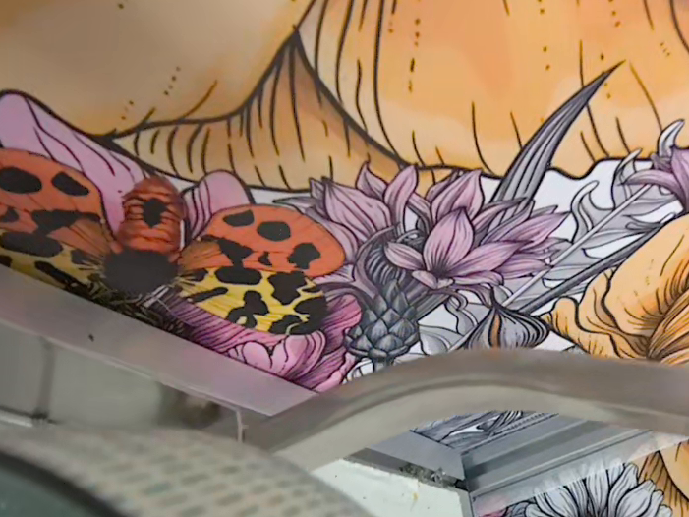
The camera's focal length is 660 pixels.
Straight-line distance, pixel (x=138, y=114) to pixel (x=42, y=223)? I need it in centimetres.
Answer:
That's roughly 5.9 cm.
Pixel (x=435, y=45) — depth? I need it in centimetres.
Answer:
Approximately 20.1 cm.
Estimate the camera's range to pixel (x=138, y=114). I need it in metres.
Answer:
Somewhere near 0.216 m.
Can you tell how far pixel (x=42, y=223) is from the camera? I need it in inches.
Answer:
Estimated at 9.9 in.
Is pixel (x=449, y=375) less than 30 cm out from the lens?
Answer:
yes
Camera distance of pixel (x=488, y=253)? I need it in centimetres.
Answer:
28.8 cm or so.
